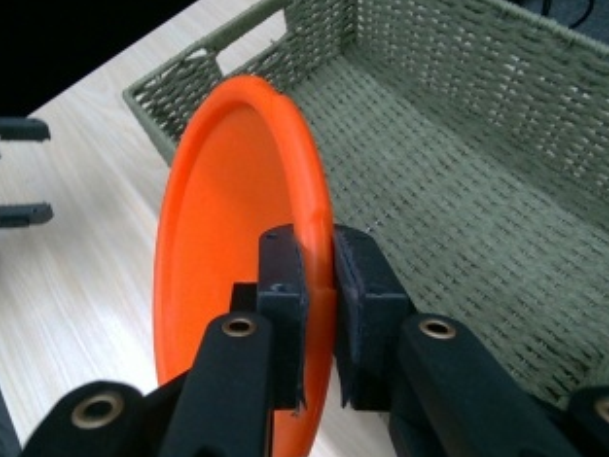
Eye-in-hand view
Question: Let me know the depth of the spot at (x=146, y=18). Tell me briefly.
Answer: Along the camera's viewing axis, the spot at (x=146, y=18) is 28.8 in out.

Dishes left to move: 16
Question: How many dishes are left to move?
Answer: There are 16 dishes left to move.

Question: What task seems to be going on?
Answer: Moving a dish into or out of a basket

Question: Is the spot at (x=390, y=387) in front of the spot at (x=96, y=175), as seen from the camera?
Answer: Yes

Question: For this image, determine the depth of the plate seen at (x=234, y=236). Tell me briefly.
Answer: The plate seen at (x=234, y=236) appears at a camera distance of 7.9 in.

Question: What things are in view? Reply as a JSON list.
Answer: ["orange round dish", "green woven basket", "black gripper", "light wood-grain surface"]

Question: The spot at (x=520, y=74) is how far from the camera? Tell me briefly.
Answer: Seen from the camera, the spot at (x=520, y=74) lies at a depth of 13.7 in.

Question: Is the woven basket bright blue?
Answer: No, the woven basket is greyish green.

